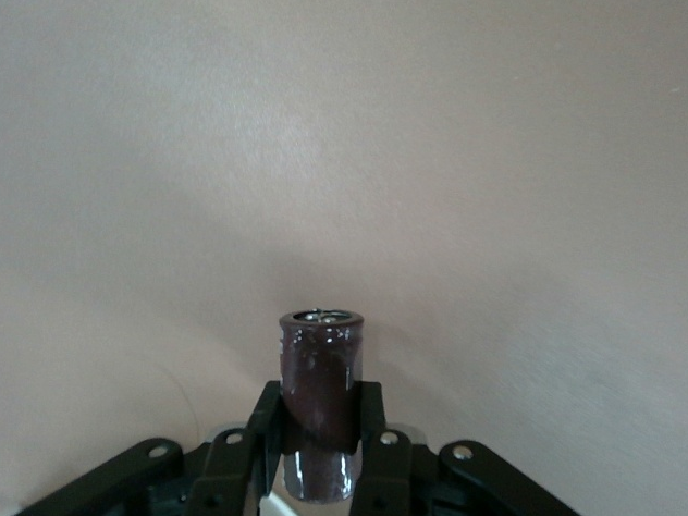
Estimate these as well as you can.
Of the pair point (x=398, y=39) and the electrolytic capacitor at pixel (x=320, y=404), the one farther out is point (x=398, y=39).
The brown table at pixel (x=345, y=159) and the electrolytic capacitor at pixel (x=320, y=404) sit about 11.0 centimeters from each other.
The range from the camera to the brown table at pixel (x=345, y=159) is 19.5 centimeters.
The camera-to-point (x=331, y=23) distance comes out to 19.1 centimeters.
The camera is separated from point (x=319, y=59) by 19.3 centimeters.
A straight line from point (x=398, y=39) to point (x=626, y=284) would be 15.3 centimeters long.
